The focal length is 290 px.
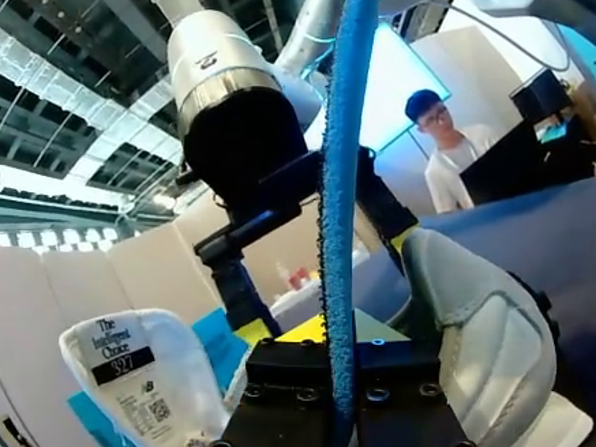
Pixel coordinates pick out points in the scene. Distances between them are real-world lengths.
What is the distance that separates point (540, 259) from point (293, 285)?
1.789m

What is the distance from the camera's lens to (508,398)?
64 mm

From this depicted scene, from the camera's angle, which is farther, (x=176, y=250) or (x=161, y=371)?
(x=176, y=250)

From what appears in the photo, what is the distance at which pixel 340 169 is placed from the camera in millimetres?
64

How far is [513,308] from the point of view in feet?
0.257

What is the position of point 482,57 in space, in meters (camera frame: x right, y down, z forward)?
(1.653, -1.532, 1.932)

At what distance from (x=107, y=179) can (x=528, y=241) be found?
7.630m

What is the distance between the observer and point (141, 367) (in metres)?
0.118

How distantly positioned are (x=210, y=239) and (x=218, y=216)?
255.8cm

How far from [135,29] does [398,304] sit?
5.393 m

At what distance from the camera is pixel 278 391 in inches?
2.80

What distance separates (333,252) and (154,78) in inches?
233.60

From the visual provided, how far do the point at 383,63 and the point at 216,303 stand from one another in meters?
2.496

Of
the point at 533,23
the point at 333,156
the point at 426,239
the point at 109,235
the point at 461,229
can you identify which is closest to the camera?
the point at 333,156

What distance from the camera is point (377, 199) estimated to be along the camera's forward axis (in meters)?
0.170

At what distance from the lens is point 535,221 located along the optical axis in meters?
0.279

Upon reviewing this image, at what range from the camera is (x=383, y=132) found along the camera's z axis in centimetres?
174.8

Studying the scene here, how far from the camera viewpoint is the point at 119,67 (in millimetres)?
3906

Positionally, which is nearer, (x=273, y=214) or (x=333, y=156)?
(x=333, y=156)

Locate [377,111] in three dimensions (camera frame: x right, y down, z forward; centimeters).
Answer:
(50.0, -73.1, 171.9)

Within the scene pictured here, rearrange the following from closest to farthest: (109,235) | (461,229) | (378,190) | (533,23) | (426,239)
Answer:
1. (426,239)
2. (378,190)
3. (461,229)
4. (533,23)
5. (109,235)

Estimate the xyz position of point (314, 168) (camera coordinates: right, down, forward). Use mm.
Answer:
(10, -36, 184)

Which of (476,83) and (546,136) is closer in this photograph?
(546,136)
